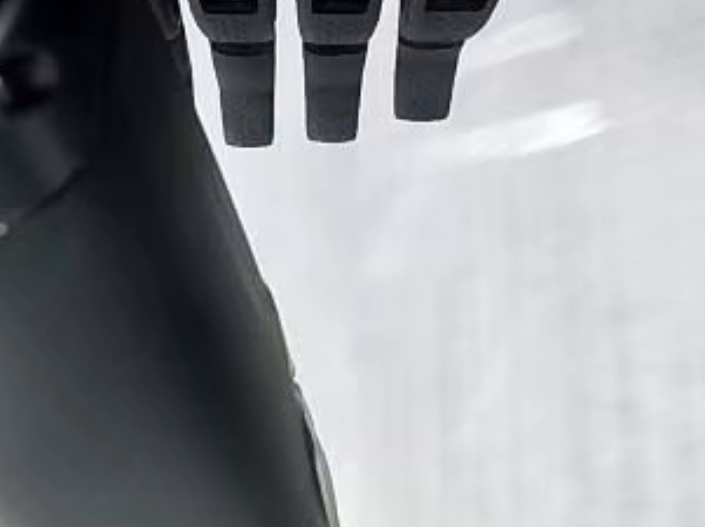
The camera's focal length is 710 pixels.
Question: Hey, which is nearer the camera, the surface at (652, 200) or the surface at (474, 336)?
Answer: the surface at (652, 200)

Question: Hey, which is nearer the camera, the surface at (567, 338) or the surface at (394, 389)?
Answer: the surface at (567, 338)

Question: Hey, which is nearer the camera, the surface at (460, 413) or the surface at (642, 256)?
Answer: the surface at (642, 256)

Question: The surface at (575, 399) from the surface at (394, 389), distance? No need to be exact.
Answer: 22 centimeters

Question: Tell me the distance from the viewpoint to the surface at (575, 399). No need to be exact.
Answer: 73 centimeters

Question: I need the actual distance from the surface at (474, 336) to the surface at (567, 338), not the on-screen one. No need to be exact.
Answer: 11 centimeters

